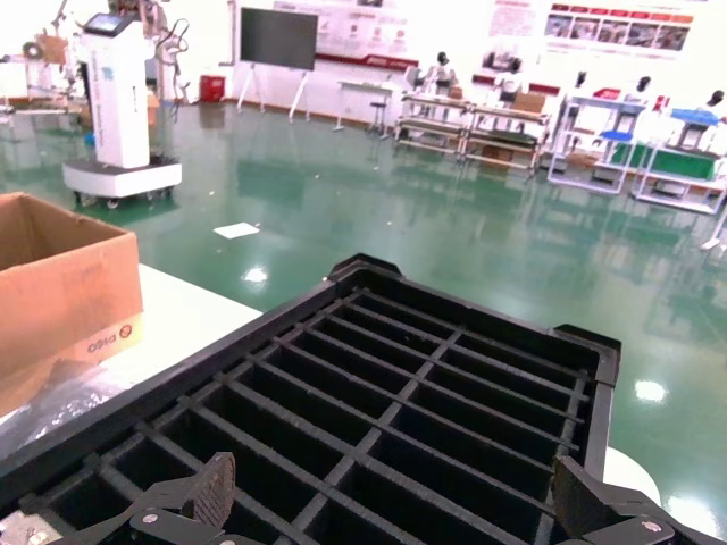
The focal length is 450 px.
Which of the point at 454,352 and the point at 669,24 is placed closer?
the point at 454,352

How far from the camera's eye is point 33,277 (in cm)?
46.7

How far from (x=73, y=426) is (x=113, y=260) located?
29.8cm

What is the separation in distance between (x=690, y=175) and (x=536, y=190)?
1743 mm

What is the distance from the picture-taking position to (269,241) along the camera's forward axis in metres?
2.860

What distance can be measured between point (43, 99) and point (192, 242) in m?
3.837

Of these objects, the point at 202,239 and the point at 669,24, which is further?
the point at 669,24

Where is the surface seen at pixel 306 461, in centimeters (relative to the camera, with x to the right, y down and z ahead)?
(-4.8, 15.0, 35.7)

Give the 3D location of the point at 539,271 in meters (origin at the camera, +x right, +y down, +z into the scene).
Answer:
(1.189, -0.023, 3.053)

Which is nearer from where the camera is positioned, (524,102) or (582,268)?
(582,268)

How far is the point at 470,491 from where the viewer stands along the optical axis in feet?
1.105

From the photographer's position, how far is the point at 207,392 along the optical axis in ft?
1.259

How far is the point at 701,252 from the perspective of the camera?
3995 millimetres

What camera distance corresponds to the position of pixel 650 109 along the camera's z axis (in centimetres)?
509.4

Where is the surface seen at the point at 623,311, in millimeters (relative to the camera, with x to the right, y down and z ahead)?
(1566, 222, 2692)

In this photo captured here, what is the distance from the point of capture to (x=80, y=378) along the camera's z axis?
550 mm

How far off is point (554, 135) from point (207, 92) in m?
5.133

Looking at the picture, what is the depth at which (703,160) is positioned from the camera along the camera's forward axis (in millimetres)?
4985

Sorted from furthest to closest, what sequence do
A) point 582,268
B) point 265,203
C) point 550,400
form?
point 265,203
point 582,268
point 550,400

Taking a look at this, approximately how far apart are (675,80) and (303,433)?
639.8cm

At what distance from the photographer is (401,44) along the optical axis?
613.3 centimetres

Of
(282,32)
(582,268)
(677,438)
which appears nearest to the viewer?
(677,438)

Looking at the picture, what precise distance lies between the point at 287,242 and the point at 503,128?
411.5cm
